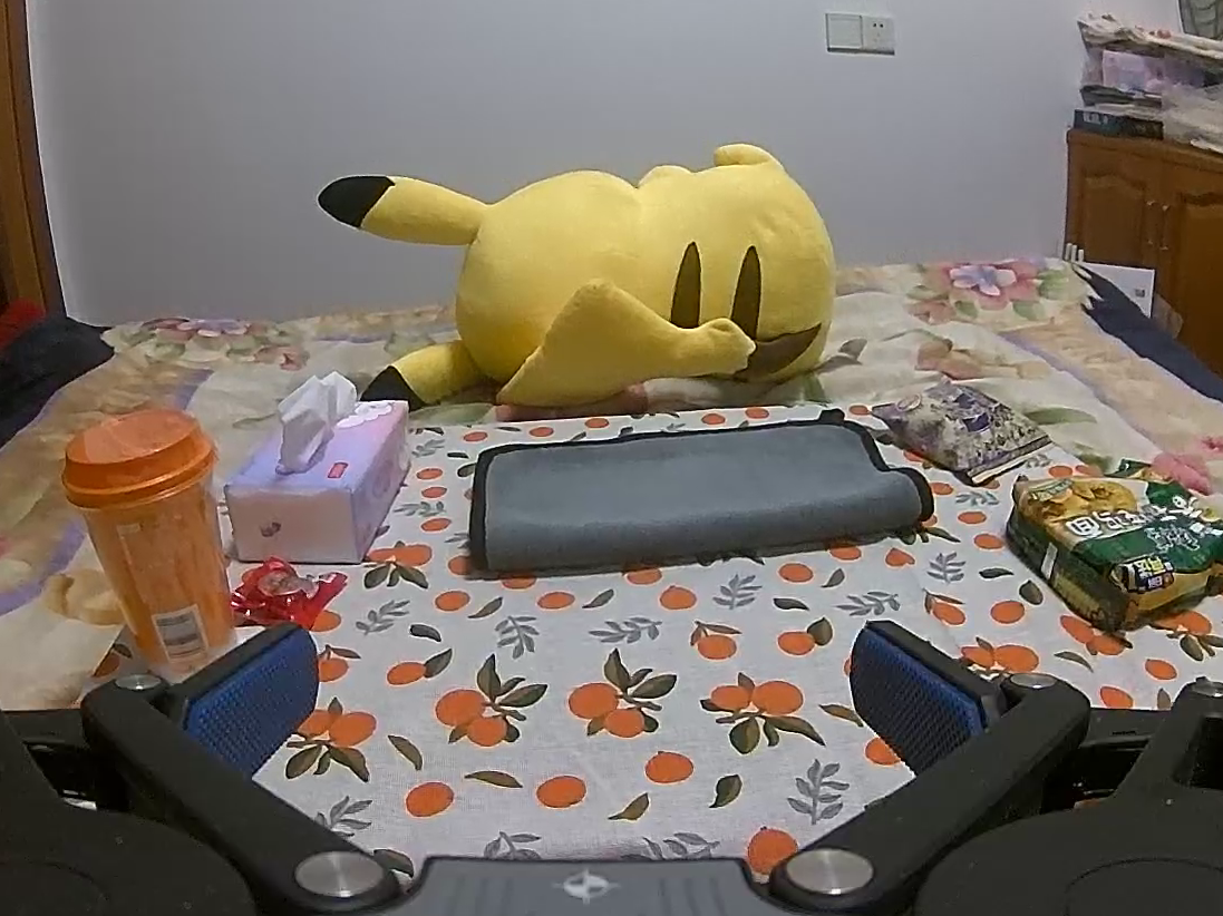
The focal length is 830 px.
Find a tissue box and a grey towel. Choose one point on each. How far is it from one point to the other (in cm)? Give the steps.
Tissue box: at (321, 486), depth ≈ 50.1 cm
Grey towel: at (689, 497), depth ≈ 54.9 cm
Gap in the image plane ≈ 23.4 cm
Depth gap = 54.9 − 50.1 = 4.8 cm
Distance = √(gap in the image plane² + depth gap²) = √(23.4² + 4.8²) = 23.9 cm
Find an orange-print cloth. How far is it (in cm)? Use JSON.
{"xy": [583, 670], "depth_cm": 41.3}
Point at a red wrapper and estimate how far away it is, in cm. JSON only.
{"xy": [282, 592], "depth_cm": 46.2}
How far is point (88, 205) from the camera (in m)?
1.72
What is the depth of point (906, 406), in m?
0.65
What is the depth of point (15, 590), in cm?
48.4
